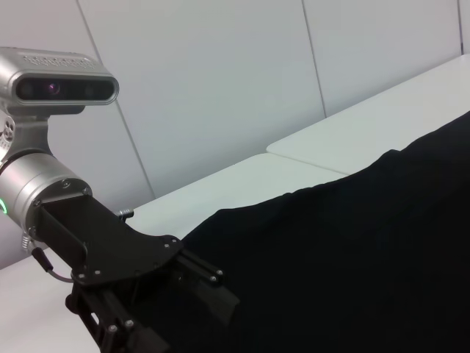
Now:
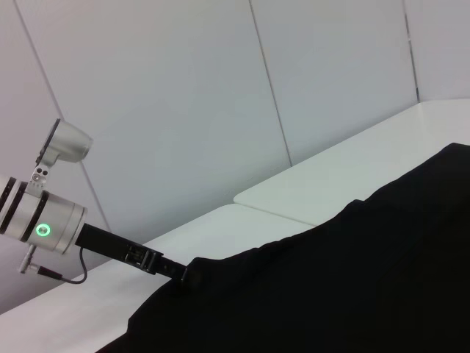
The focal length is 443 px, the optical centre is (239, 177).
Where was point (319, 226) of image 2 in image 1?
[353, 174]
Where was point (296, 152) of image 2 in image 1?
[331, 104]
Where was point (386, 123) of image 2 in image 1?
[427, 76]
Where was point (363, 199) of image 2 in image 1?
[400, 149]
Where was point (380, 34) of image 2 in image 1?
out of view
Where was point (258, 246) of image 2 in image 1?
[292, 191]
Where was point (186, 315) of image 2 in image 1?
[220, 251]
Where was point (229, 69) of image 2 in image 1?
[267, 15]
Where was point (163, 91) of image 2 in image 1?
[199, 37]
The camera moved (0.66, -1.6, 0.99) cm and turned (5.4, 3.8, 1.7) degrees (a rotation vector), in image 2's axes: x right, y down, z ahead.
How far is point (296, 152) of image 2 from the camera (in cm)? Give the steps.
In image 1: (331, 104)
Lens distortion: small
With the camera's turn undone = (331, 104) rotated by (-5.4, -3.8, -1.7) degrees = (298, 145)
Disparity in y = 145 - 152 = -7 px, too small to triangulate
Depth by eye ≈ 95.0 cm
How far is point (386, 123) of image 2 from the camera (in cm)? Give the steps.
In image 1: (427, 76)
Lens distortion: small
With the camera's turn undone = (427, 76) rotated by (-5.4, -3.8, -1.7) degrees = (388, 116)
Disparity in y = 116 - 123 = -7 px, too small to triangulate
Depth by eye ≈ 100.8 cm
